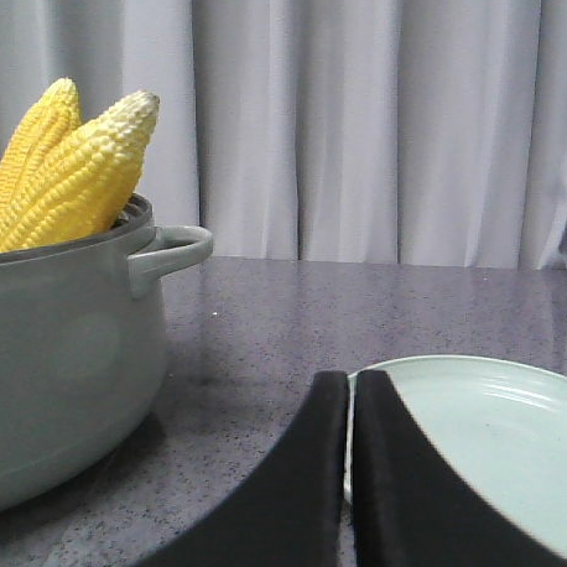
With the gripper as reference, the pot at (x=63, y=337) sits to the left.
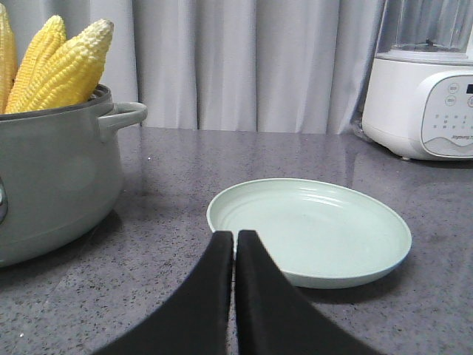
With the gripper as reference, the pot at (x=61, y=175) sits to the left.
